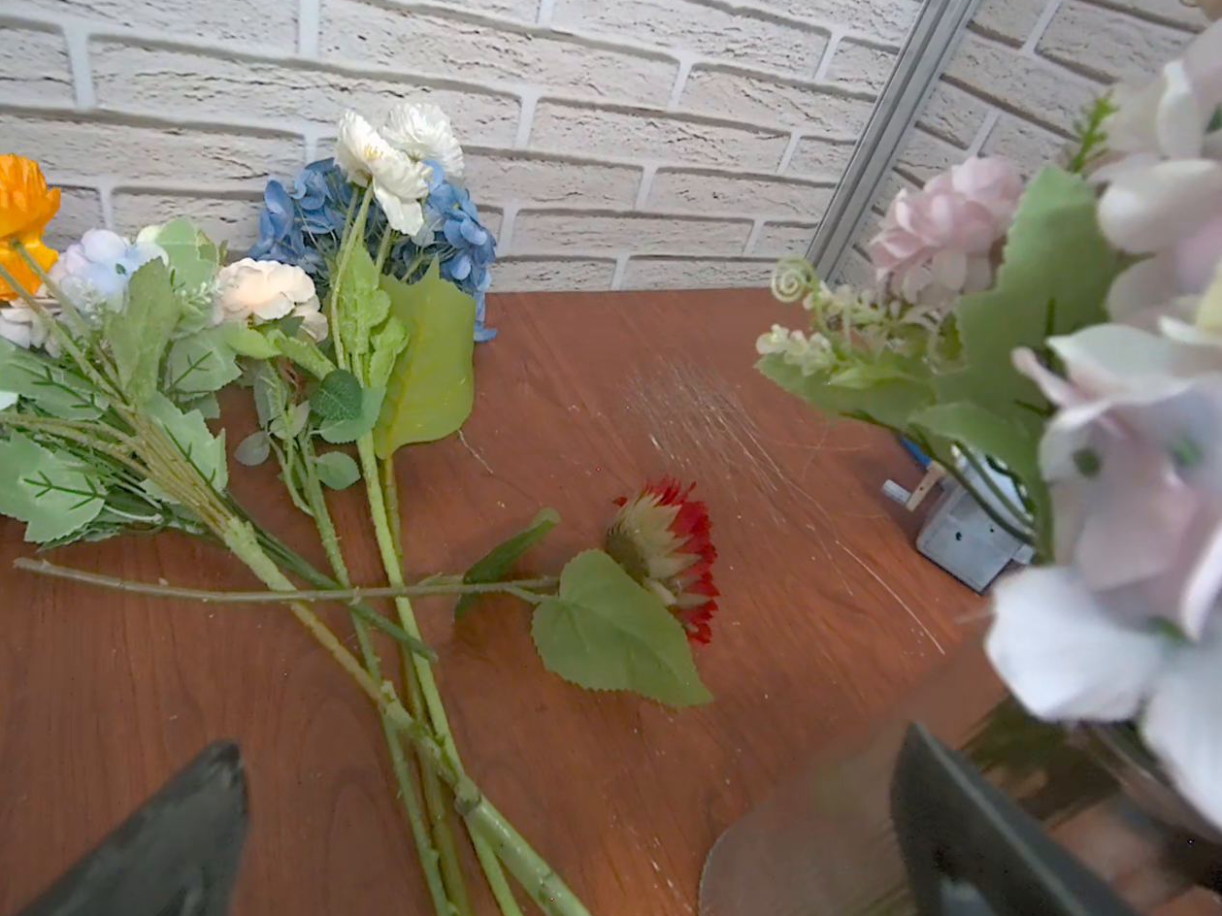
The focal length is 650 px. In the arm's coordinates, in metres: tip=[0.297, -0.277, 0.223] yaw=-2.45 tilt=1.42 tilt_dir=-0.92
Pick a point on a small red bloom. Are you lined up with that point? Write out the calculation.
Small red bloom: pixel (665, 554)
Going straight down, the gripper lands: below the image
Offset right in the image ≈ 0.089 m
Offset up in the image ≈ 0.183 m
Image right, in the arm's axes = (cos(yaw), sin(yaw)) = (cos(-2.45), sin(-2.45)) = (-0.770, -0.638)
Image up, in the arm's axes = (-sin(yaw), cos(yaw)) = (0.638, -0.770)
Move = offset right · image right + offset up · image up = 0.089 · (-0.770, -0.638) + 0.183 · (0.638, -0.770) = (0.048, -0.198) m
Target = tip + move = (0.297, -0.277) + (0.048, -0.198) = (0.345, -0.475) m
Length of the move = √(0.048² + (-0.198)²) = 0.204 m
Lined up (within 0.02 m)? 0.204 ≥ 0.02, so no
